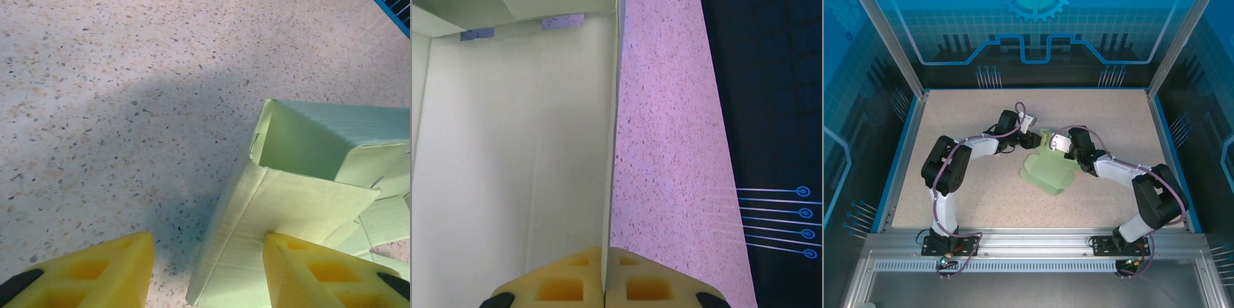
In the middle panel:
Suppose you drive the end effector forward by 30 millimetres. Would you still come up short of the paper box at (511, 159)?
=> Yes
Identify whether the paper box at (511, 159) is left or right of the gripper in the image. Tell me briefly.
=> Left, no doubt.
